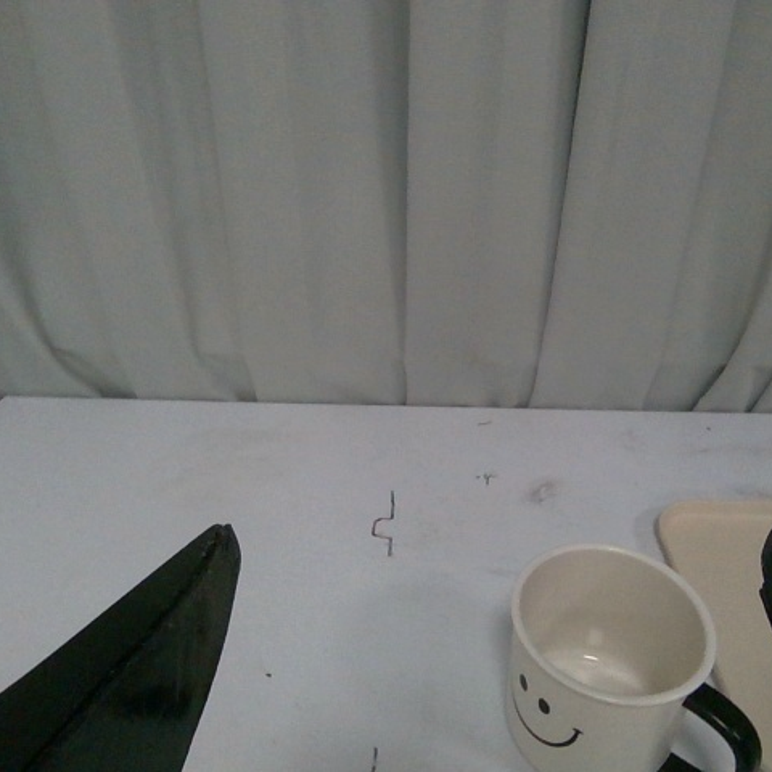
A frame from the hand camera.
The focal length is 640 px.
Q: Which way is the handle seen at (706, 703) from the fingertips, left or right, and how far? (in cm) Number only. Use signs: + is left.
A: -11
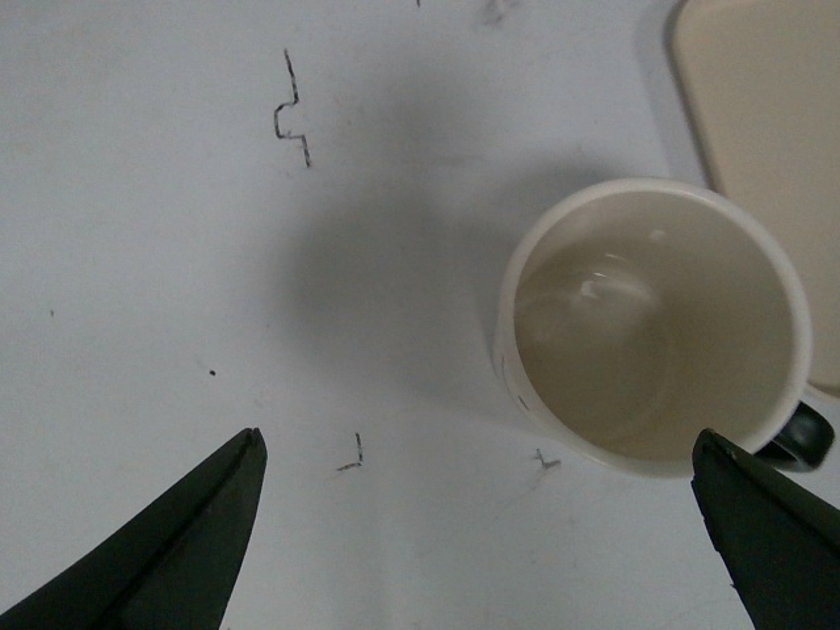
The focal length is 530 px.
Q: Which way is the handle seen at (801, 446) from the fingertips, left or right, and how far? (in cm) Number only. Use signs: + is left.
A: -12
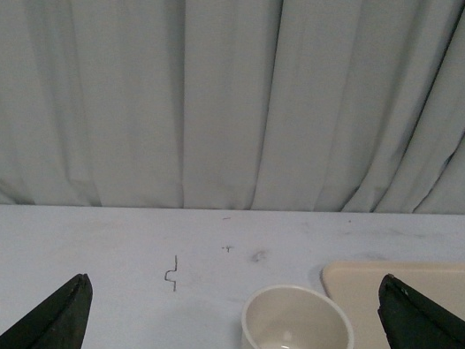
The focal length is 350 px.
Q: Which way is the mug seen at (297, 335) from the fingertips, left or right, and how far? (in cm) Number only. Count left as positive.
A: -10
